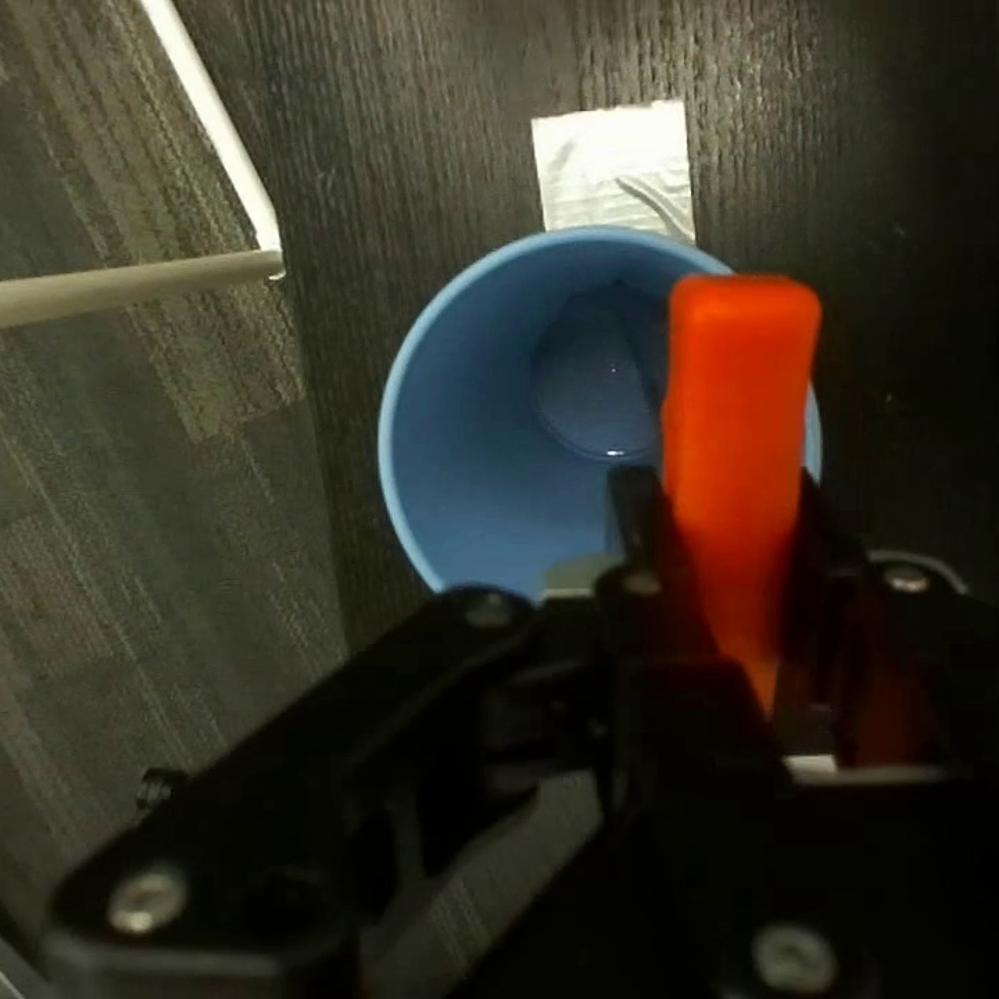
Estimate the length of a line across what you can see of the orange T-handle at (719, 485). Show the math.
Physical span ~ 1.9 cm
Edges: (664, 479), (799, 495)
Span in pixels = sqrt((799 - 664)**2 + (495 - 479)**2) = 136 px
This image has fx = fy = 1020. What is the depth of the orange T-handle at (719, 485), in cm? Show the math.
Depth = focal length * physical span / span in pixels = 1020 * 1.9 / 136 = 14.2 cm
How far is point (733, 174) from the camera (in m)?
0.333
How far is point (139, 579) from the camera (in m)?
1.357
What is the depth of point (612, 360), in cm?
31.0
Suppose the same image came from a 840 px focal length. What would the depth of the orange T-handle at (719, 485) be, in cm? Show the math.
Depth = focal length * physical span / span in pixels = 840 * 1.9 / 136 = 11.7 cm
